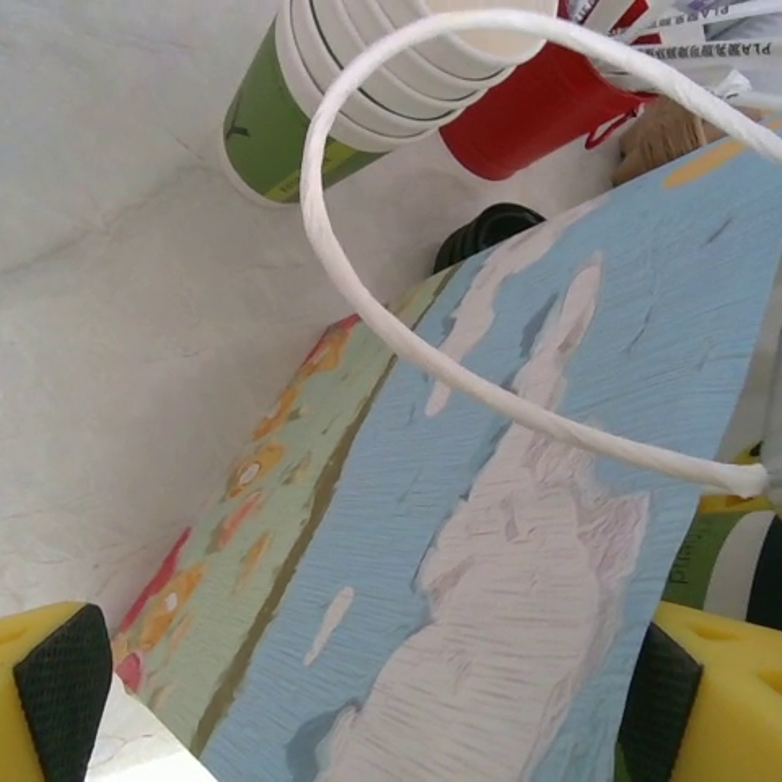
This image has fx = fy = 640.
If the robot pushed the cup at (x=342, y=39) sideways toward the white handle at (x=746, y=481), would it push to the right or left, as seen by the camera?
right
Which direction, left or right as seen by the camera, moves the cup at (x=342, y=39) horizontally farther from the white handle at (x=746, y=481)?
left
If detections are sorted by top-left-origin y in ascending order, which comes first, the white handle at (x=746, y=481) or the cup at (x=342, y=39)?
the cup
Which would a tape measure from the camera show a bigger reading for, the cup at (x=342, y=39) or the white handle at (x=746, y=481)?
the cup
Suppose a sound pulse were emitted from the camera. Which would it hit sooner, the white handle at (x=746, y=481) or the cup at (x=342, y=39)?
the white handle
